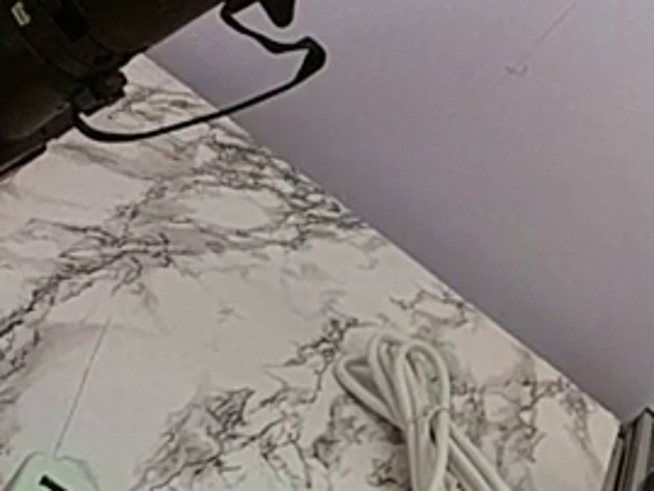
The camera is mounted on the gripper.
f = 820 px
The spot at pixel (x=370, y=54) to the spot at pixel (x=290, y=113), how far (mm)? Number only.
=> 95
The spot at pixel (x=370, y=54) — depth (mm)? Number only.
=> 736
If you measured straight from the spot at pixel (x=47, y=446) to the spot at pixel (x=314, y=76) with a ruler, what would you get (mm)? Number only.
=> 498
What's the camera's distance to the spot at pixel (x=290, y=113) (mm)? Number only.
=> 776
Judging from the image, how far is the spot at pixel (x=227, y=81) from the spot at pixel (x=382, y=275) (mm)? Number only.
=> 278
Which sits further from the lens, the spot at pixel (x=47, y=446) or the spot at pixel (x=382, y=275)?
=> spot at pixel (x=382, y=275)
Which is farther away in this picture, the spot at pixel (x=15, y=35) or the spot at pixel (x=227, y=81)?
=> spot at pixel (x=227, y=81)
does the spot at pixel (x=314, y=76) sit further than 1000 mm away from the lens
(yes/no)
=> No
